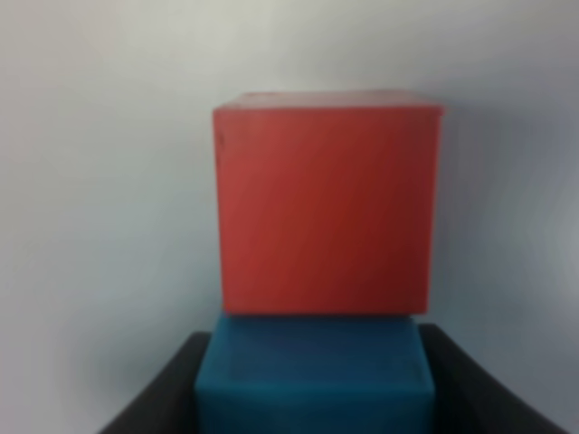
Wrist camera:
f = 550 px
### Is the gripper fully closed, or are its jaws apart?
Its jaws are apart, with an object between them

### Please verify whether the lens is less than 6 cm from the red block seen at 326,202.
No

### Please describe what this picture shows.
A red block stands on a plain, pale grey surface directly behind a blue block that sits between the dark jaws of a gripper.

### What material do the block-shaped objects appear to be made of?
Possibly painted wood or plastic

